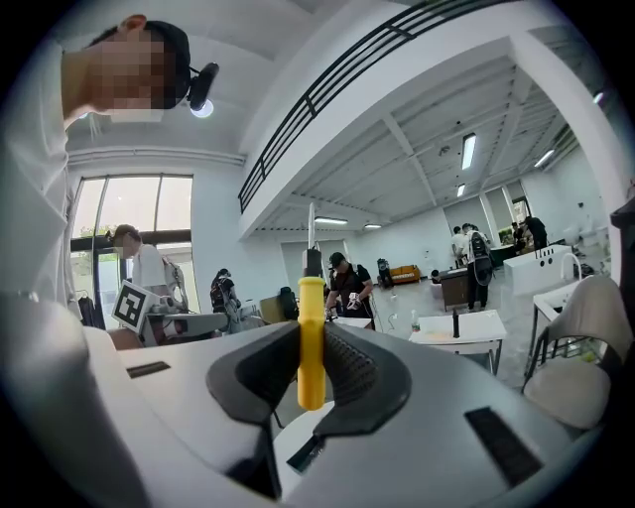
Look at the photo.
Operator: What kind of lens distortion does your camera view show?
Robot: Strong fisheye distortion, dark corners
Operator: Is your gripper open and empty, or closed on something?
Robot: It is closed on a tool with a yellow handle.
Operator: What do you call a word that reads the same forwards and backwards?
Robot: A word that reads the same both ways is called a palindrome.
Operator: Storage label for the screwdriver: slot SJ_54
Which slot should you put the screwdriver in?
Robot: The screwdriver should go in slot SJ_54.
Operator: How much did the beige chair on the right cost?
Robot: I can't tell what the chair cost from a photo.
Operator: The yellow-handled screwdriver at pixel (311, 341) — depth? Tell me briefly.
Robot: 0.09 metres or so.
